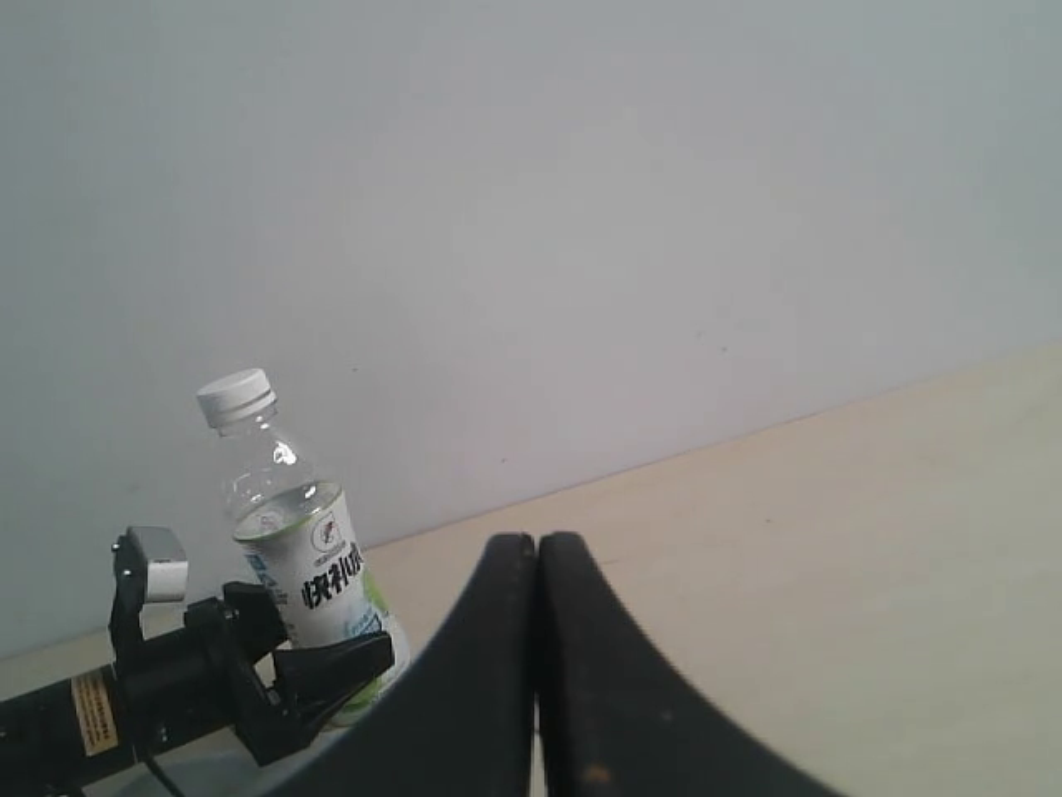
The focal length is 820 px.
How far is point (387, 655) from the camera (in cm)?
45.9
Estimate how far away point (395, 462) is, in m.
0.708
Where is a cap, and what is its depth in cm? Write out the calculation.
Location: (234, 400)
Opposite edges: (205, 412), (267, 381)
Size in pixels = √((267 − 205)² + (412 − 381)²) = 69 px
Actual size ≈ 3.6 cm
Distance = focal length × actual size / size in pixels = 820 × 3.6 / 69 = 42.8 cm
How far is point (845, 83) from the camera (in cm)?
60.0
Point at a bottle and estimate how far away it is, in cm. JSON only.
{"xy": [314, 572], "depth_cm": 46.7}
